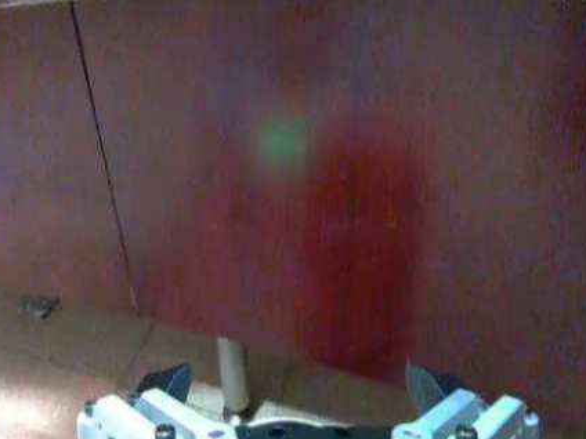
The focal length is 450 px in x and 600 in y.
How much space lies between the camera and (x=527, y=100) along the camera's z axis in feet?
1.340

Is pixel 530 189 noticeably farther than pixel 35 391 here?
No

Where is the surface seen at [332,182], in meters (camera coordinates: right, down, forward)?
(0.042, -0.029, 0.493)

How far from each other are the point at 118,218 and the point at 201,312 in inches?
5.90

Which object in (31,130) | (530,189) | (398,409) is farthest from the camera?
(398,409)

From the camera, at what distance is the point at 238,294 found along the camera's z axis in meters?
0.597

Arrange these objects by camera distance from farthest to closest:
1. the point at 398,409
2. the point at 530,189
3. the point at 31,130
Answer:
the point at 398,409
the point at 31,130
the point at 530,189

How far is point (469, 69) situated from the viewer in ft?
1.349

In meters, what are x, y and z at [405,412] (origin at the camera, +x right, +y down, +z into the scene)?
(0.202, 0.261, 0.811)

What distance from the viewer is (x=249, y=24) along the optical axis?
1.461 feet

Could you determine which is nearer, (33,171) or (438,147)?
(438,147)

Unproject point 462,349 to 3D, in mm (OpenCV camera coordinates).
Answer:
(198, 116, 534)

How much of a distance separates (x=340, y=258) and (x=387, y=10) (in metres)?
0.215

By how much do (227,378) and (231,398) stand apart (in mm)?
33

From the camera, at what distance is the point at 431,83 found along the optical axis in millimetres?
424

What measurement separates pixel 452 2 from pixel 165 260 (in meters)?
0.422

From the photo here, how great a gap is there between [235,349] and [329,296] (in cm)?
25.5

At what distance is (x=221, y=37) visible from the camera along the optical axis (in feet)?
1.506

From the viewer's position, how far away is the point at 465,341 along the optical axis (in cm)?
52.8

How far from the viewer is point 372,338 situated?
0.564m

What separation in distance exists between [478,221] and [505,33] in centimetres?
14.2

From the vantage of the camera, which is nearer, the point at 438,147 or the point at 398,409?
the point at 438,147

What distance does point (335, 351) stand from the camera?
1.934ft
